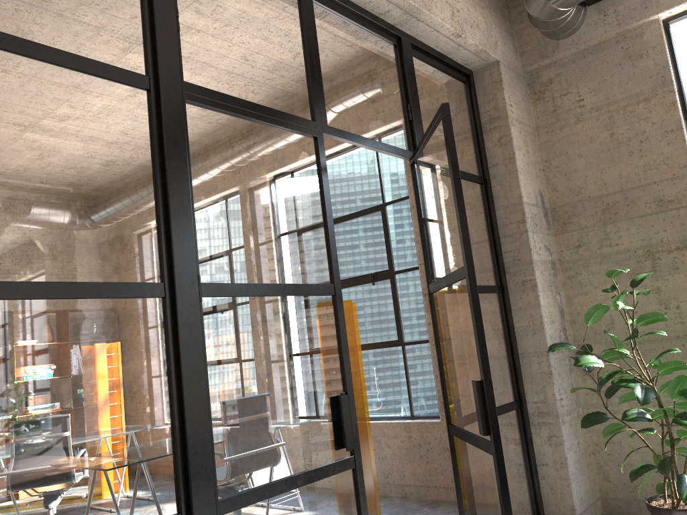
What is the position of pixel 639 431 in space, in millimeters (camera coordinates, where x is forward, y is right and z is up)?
(3464, 1725, -1014)

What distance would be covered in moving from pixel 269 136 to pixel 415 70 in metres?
1.48

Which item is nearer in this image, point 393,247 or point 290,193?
point 290,193

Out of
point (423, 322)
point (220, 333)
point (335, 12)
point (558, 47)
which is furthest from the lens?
point (423, 322)

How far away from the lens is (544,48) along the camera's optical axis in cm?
430

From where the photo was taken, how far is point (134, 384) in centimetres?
190

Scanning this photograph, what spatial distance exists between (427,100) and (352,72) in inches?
29.0

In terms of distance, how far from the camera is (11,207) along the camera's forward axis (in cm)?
171

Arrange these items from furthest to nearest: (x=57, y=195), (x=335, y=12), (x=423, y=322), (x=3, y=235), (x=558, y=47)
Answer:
(x=423, y=322)
(x=558, y=47)
(x=335, y=12)
(x=57, y=195)
(x=3, y=235)

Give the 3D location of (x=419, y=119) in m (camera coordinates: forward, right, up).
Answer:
(3.54, 0.45, 0.82)

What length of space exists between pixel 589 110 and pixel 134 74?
10.5 feet

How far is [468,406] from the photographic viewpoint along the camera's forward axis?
2.80 metres

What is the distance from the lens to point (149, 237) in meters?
2.04

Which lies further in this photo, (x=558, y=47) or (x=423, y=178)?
(x=558, y=47)

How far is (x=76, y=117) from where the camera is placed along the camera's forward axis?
192 centimetres

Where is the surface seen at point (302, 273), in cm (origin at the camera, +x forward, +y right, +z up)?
(258, -18, -7)

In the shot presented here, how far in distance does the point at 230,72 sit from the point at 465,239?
3.99ft

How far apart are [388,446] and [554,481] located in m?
1.68

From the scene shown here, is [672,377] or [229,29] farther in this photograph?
[672,377]

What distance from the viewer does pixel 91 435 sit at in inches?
69.3

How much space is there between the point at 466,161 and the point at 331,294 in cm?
176

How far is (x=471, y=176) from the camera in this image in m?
3.96

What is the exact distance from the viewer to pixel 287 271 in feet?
8.23
